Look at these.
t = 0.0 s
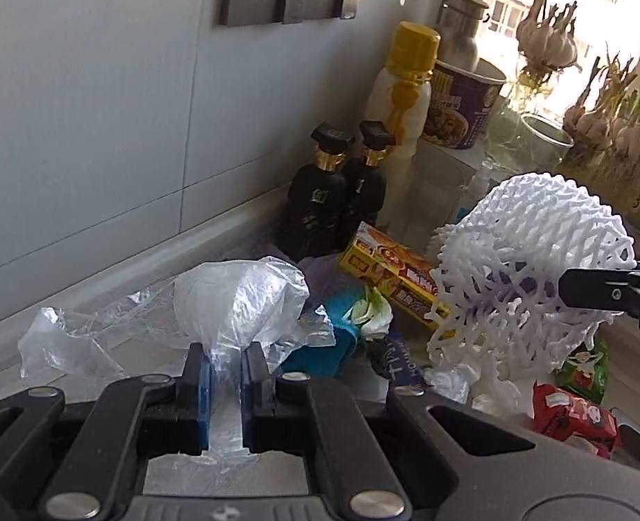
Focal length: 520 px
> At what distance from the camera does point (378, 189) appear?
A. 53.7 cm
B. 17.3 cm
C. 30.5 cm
A
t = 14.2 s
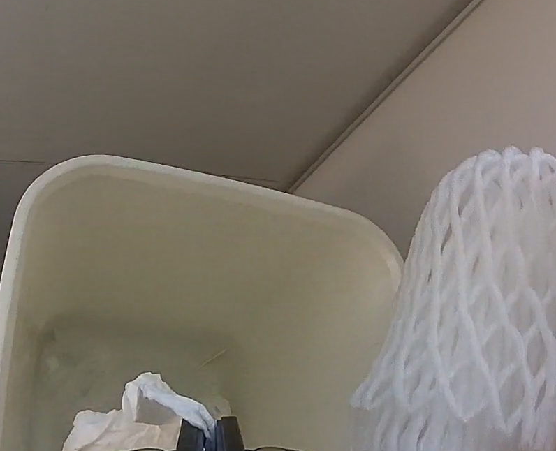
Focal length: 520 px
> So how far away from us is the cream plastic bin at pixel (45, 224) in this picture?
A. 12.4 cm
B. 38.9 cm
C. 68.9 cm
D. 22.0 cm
D
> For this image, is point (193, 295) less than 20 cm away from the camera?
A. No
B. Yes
A
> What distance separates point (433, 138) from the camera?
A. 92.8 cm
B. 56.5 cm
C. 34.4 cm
C
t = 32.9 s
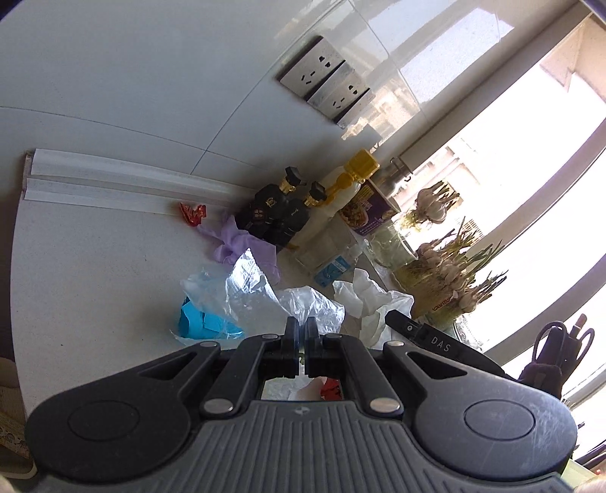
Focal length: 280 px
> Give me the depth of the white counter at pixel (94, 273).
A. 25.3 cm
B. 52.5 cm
A
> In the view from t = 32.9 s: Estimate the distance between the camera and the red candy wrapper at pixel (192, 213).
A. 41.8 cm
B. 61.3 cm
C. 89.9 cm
A
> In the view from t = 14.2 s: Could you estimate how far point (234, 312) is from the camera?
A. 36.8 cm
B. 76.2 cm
A
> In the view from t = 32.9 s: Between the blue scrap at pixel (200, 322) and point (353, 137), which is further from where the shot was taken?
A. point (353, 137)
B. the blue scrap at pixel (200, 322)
A
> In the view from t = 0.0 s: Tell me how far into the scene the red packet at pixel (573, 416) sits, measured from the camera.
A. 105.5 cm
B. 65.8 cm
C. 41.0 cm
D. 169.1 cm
C
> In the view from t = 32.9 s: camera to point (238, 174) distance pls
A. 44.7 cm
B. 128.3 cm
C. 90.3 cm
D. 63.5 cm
A
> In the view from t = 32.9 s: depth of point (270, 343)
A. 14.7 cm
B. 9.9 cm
B
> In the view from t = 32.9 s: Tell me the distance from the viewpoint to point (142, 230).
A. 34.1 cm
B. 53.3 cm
A
